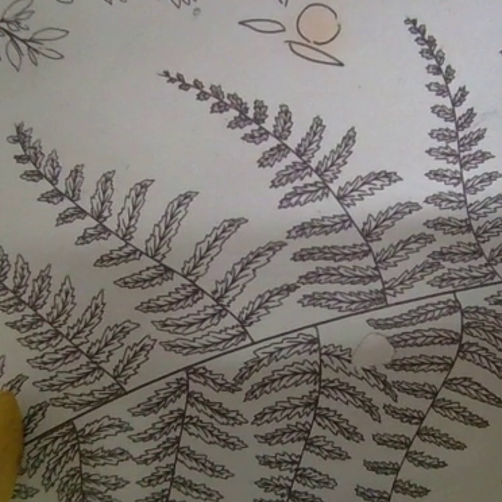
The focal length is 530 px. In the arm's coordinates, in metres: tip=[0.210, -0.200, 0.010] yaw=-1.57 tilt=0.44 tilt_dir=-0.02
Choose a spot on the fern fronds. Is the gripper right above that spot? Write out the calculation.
Fern fronds: at (243, 286)
Spot straight below the gripper: (284, 411)
Error right in the picture ≈ -0.007 m
Error up in the picture ≈ 0.022 m
Picture right, in the arm's axes = (cos(yaw), sin(yaw)) = (cos(-1.57), sin(-1.57)) = (0.001, -1.000)
Picture up, in the arm's axes = (-sin(yaw), cos(yaw)) = (1.000, 0.001)
Move = error right * picture right + error up * picture up = -0.007 * (0.001, -1.000) + 0.022 * (1.000, 0.001) = (0.022, 0.007) m
New position = tip + move = (0.210, -0.200) + (0.022, 0.007) = (0.232, -0.193) m
Length of the move = sqrt(0.022^2 + 0.007^2) = 0.023 m
Lined up (within 0.02 m)? 0.023 >= 0.02, so no
